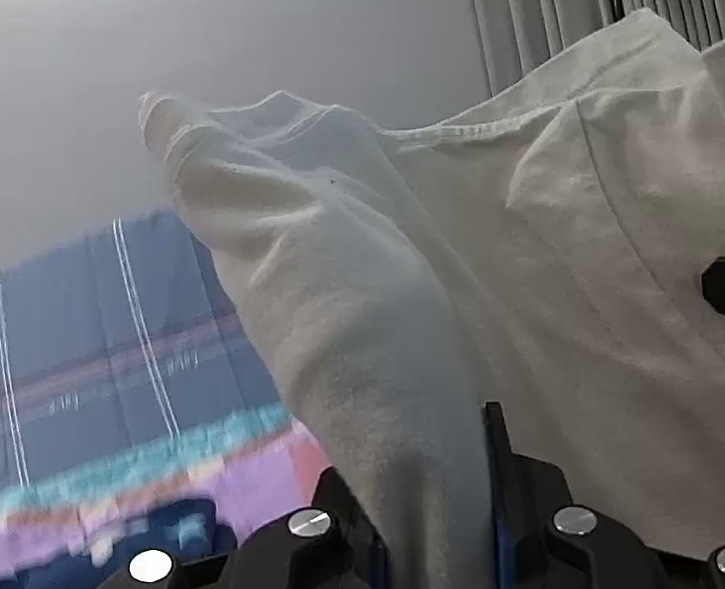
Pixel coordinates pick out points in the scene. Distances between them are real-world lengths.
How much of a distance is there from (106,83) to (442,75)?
95.1cm

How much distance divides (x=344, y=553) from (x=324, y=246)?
5.8 centimetres

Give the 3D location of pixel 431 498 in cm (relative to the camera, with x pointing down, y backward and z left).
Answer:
(3.5, -8.5, -1.1)

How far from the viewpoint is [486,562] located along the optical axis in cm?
8.2

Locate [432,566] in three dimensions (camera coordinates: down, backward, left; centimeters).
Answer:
(4.5, -8.0, -1.0)

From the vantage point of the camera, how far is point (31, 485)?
0.764 meters

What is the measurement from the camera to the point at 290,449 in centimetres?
78.2

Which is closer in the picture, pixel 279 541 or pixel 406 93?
pixel 279 541

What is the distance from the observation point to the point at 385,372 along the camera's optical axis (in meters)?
0.094

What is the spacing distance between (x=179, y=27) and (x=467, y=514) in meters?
1.392

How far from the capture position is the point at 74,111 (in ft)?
3.630

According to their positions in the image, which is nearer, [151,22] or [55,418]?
[55,418]

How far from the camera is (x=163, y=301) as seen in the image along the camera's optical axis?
3.320 ft

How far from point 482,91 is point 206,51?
2.767ft

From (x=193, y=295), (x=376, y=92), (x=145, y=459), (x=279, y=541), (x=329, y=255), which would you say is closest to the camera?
(x=279, y=541)

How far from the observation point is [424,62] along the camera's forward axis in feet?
4.793

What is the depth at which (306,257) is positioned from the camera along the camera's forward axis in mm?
105

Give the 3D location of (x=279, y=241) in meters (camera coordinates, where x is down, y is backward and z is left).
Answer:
(-0.011, -0.110, 0.017)

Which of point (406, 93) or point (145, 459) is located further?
point (406, 93)

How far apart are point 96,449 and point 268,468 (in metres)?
0.352

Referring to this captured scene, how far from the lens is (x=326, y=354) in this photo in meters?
0.095

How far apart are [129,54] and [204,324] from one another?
28.06 inches

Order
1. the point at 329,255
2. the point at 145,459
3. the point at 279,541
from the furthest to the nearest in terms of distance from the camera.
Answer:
the point at 145,459 → the point at 329,255 → the point at 279,541
